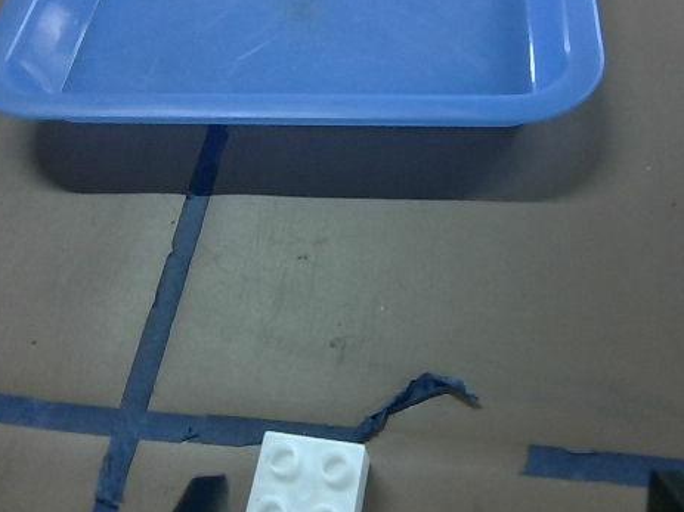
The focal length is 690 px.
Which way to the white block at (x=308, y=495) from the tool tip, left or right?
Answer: left
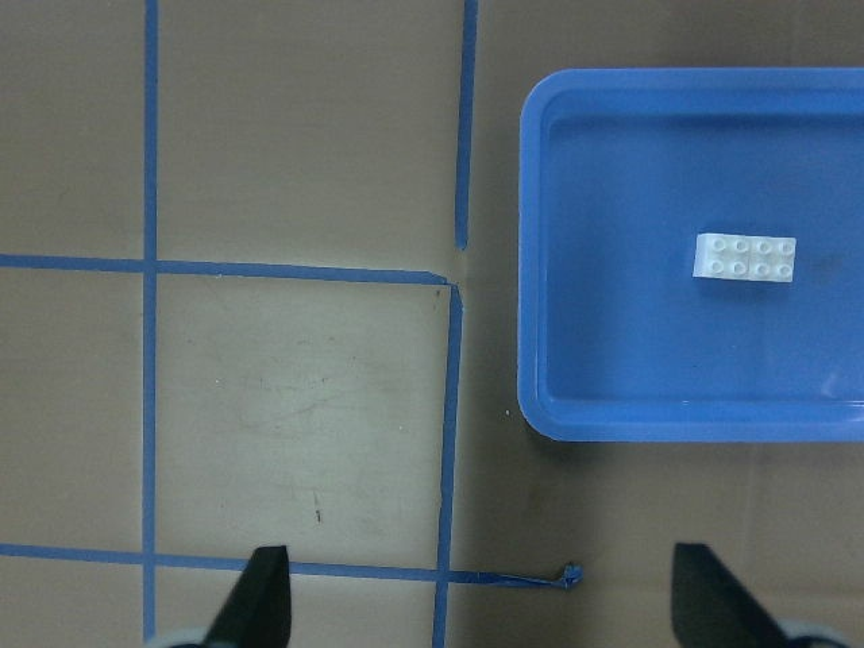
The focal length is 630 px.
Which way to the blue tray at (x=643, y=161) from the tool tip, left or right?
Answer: right
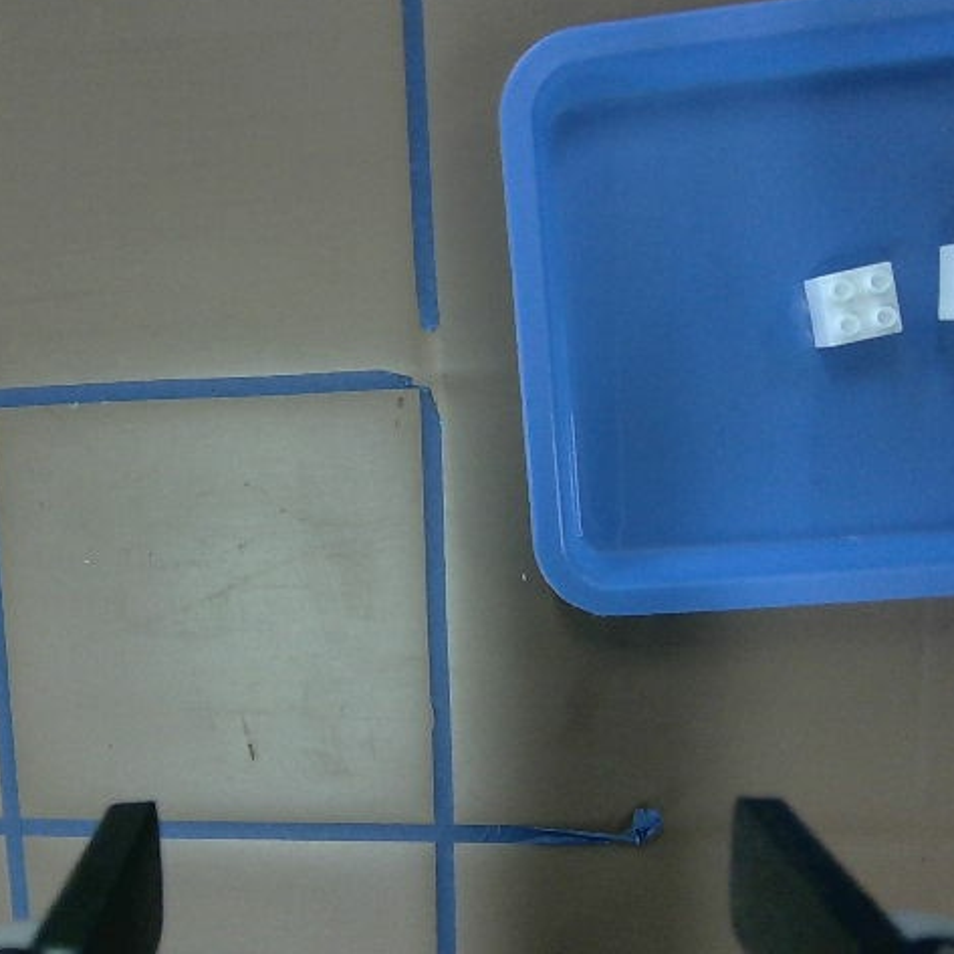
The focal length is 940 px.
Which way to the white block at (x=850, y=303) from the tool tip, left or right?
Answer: right
